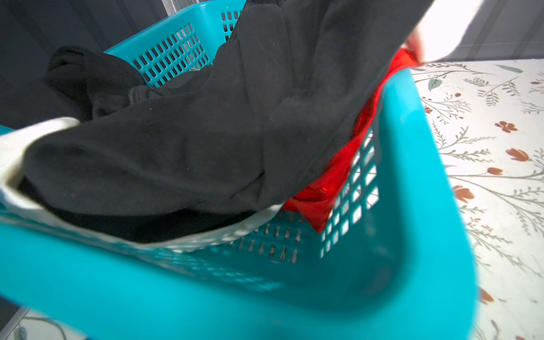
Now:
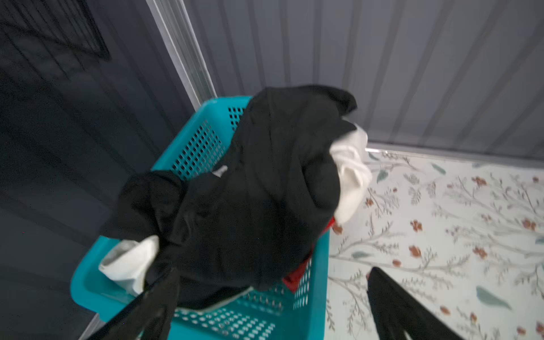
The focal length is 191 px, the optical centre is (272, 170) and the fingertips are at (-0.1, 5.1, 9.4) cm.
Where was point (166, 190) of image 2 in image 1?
[112, 74]
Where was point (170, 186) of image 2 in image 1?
[118, 72]
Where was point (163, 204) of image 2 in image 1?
[105, 94]
